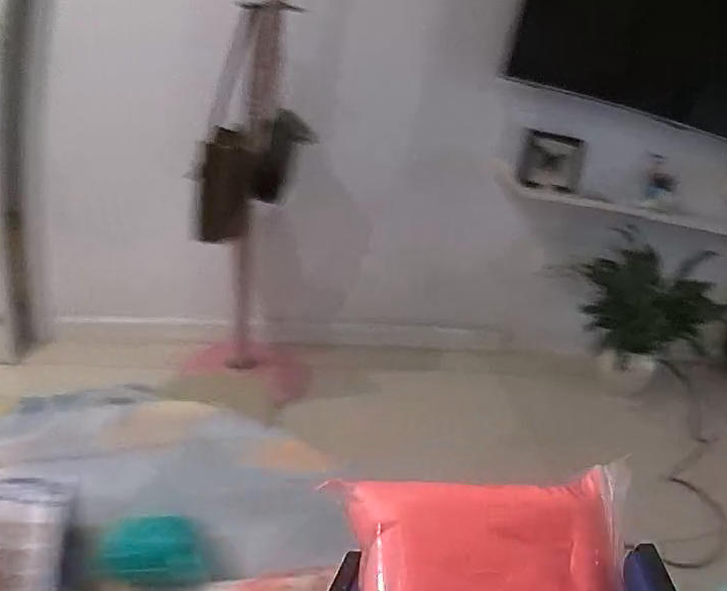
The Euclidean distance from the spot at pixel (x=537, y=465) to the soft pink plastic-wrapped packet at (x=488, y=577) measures 150cm.
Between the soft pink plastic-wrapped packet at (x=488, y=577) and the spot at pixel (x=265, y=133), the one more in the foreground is the soft pink plastic-wrapped packet at (x=488, y=577).
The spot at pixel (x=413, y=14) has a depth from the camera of 152cm.
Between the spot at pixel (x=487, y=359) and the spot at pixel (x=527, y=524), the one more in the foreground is the spot at pixel (x=527, y=524).
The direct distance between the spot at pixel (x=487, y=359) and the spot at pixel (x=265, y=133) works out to 101cm.
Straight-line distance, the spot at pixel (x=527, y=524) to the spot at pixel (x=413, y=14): 162cm.
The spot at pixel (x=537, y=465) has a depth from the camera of 149cm.
